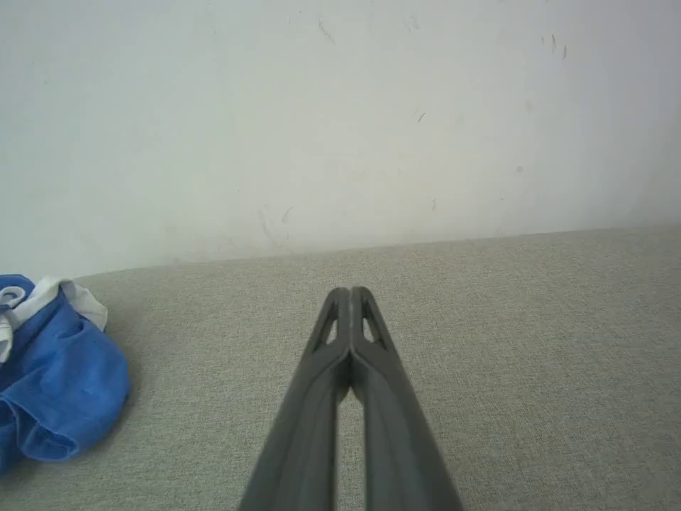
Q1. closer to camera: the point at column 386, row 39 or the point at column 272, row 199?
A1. the point at column 386, row 39

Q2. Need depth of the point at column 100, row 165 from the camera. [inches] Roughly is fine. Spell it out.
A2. nineteen inches

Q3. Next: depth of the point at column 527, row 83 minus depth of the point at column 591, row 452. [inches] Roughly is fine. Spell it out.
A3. ten inches

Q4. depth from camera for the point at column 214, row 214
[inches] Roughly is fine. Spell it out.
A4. twenty-one inches

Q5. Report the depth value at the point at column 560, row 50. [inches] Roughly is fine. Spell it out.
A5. sixteen inches

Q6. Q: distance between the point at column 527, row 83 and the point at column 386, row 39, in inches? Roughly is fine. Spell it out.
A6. eight inches

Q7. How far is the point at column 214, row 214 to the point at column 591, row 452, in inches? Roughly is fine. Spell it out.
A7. twenty inches

